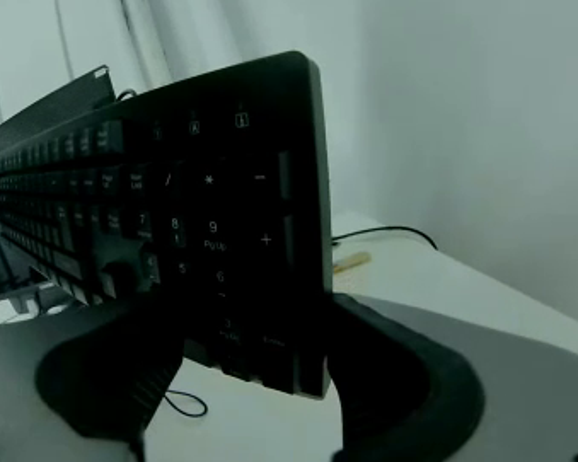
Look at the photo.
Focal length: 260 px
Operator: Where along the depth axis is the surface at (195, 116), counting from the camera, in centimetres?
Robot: Approx. 7.3 centimetres
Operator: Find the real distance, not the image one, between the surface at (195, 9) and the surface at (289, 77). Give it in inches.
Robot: Approx. 26.2 inches
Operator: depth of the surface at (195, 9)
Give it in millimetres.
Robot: Approx. 454 millimetres
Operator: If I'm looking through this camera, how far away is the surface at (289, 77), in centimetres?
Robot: Approx. 6.5 centimetres
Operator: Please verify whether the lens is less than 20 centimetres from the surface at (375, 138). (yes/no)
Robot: No
